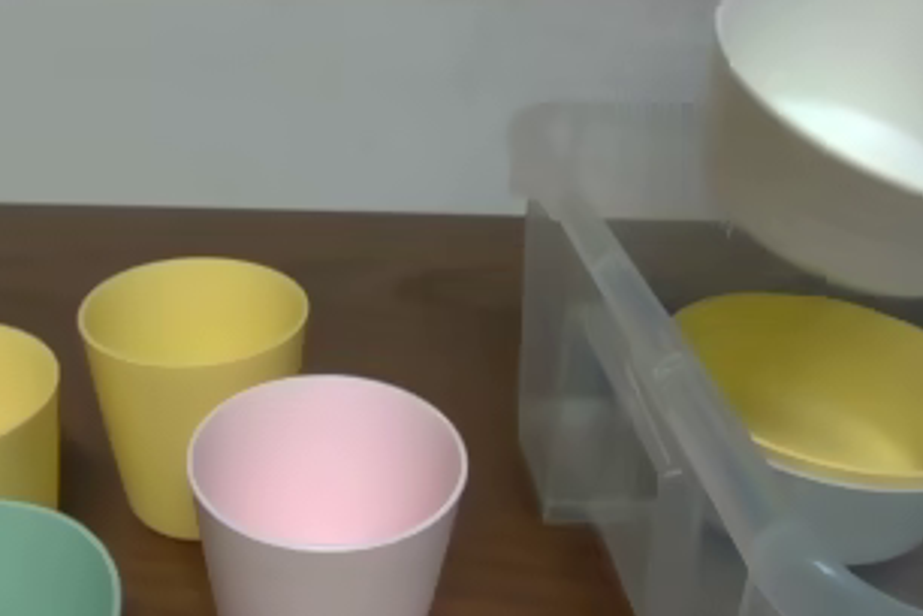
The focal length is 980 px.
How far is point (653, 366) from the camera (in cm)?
21.7
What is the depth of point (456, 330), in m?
0.490
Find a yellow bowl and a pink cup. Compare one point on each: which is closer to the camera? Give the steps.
Yellow bowl: pixel (876, 412), depth ≈ 37.5 cm
Pink cup: pixel (327, 451), depth ≈ 30.3 cm
Depths: 30.3 < 37.5
Closer: pink cup
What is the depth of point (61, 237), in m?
0.561
